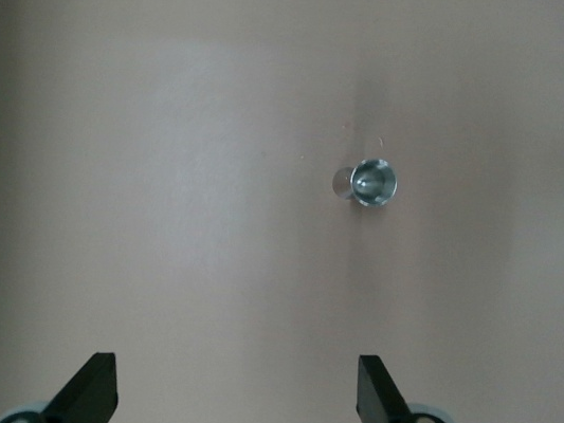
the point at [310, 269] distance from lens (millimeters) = 537
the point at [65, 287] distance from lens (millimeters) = 514
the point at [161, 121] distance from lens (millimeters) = 511
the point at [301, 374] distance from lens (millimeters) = 545
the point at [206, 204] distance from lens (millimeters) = 522
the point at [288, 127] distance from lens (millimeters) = 524
